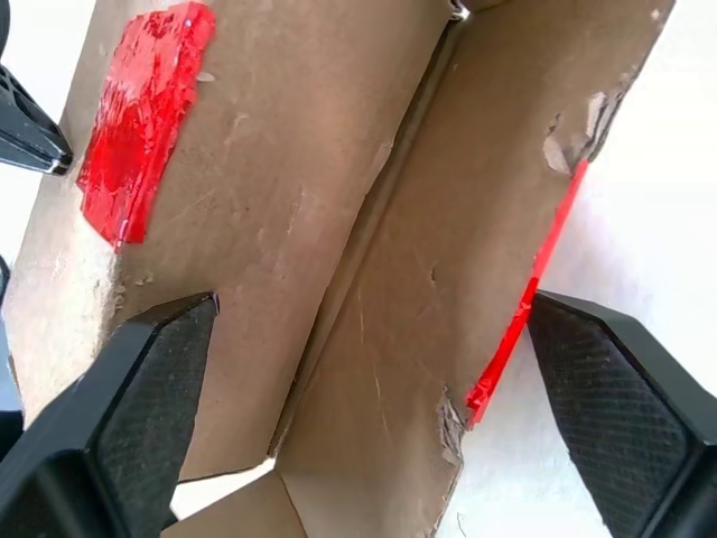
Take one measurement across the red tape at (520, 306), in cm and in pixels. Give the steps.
True size ~ 4.8 cm
Edges: (471, 413), (587, 163)
Apparent size = sqrt((587 - 471)**2 + (413 - 163)**2) = 276 px
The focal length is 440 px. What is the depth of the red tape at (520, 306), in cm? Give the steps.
Depth = focal length * true size / apparent size = 440 * 4.8 / 276 = 7.7 cm
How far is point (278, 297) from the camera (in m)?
0.12
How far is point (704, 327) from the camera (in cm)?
8.8
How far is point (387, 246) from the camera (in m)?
0.12
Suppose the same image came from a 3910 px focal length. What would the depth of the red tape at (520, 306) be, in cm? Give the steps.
Depth = focal length * true size / apparent size = 3910 * 4.8 / 276 = 68.0 cm
